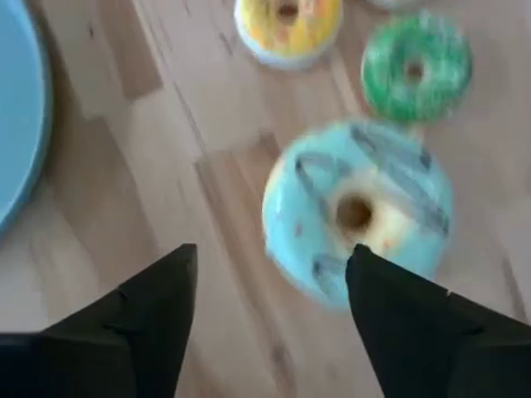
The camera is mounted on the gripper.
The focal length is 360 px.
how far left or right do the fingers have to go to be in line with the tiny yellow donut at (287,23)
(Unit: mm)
8 to the right
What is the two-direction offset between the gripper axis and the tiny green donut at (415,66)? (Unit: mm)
65 to the right; 58 up
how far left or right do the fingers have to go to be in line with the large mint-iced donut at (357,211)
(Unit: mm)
39 to the right
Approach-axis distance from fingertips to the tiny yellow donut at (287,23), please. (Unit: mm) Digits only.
78
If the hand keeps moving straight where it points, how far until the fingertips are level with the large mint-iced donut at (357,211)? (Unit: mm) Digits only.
48
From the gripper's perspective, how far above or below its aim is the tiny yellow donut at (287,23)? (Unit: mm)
76 up
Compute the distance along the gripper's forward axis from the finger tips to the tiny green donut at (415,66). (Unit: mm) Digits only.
72
